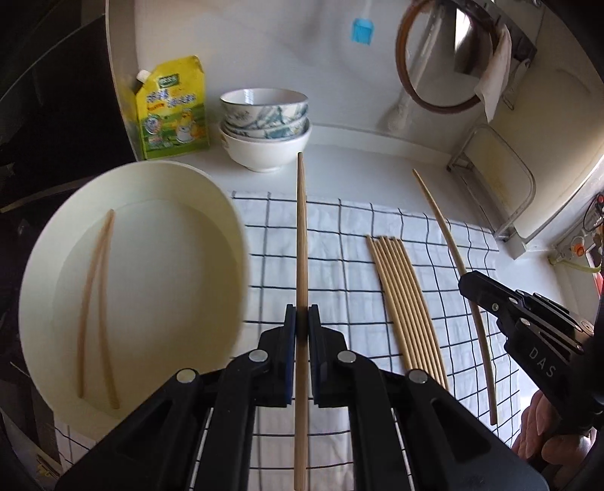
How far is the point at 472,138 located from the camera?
0.367m

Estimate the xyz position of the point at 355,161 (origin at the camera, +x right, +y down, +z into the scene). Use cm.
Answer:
(10.0, -17.2, 40.0)

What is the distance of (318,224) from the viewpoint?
295mm

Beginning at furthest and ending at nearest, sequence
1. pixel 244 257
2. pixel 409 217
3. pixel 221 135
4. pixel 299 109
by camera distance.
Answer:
pixel 409 217 → pixel 221 135 → pixel 299 109 → pixel 244 257

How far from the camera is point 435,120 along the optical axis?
1.200 ft

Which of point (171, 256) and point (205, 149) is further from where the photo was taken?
point (205, 149)

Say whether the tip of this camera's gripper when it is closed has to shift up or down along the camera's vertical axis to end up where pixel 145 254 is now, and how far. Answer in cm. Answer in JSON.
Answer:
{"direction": "up", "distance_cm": 3.4}

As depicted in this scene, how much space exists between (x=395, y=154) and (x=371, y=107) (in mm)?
125

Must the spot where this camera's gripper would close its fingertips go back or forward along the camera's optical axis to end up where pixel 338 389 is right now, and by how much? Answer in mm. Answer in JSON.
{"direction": "back", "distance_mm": 64}

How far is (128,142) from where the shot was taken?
0.265 m

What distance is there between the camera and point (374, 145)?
1.370 ft

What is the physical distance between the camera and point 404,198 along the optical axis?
0.370m

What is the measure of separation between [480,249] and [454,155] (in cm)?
26.7

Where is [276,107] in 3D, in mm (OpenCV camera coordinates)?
(-29, -167, 226)

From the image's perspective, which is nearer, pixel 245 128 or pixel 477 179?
pixel 245 128

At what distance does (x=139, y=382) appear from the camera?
0.490 ft

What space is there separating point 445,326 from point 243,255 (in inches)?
10.38

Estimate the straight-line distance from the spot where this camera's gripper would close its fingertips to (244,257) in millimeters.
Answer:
67

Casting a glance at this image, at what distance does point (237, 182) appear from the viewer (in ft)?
1.073

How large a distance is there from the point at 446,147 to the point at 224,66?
48.9cm

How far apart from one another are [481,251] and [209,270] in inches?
16.51

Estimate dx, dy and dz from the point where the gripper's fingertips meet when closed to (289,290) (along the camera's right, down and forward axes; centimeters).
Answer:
(-1.3, 0.5, 11.8)

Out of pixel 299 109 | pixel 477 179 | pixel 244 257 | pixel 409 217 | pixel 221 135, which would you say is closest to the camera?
pixel 244 257

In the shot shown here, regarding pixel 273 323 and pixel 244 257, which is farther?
pixel 273 323

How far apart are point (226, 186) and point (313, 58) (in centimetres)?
25.1

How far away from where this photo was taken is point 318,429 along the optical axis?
0.175m

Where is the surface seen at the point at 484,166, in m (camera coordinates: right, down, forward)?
(0.392, -0.186, 0.354)
